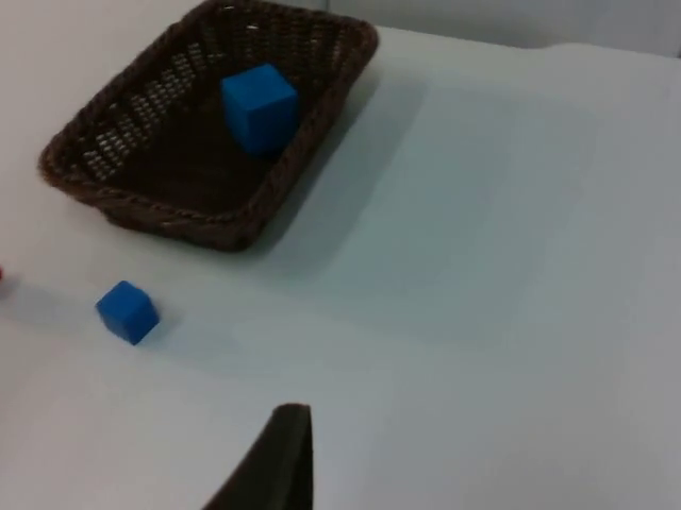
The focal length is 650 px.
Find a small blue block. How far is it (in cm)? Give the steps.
Position in the image: (129, 313)
Endpoints: (109, 293), (148, 332)
Size in the image = sqrt((148 - 109)**2 + (332 - 293)**2) = 55 px
Physical size ~ 3.9 cm
Distance from the camera = focal length * physical size / size in the image = 650 * 3.9 / 55 = 46.1 cm
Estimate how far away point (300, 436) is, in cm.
10.2
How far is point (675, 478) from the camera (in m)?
0.393
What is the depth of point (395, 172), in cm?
58.3
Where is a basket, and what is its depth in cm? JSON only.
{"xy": [150, 154], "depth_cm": 59.0}
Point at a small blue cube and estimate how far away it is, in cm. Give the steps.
Position in the image: (259, 98)
Endpoints: (249, 70), (275, 150)
Size in the image = sqrt((275 - 249)**2 + (150 - 70)**2) = 84 px
Physical size ~ 7.1 cm
Distance from the camera = focal length * physical size / size in the image = 650 * 7.1 / 84 = 54.9 cm
